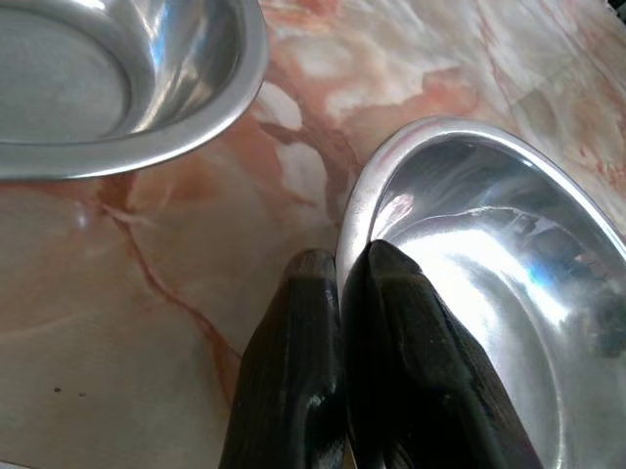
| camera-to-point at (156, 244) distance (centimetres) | 11.9 |
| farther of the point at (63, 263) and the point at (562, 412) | point at (562, 412) |
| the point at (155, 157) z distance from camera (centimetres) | 10.0 |
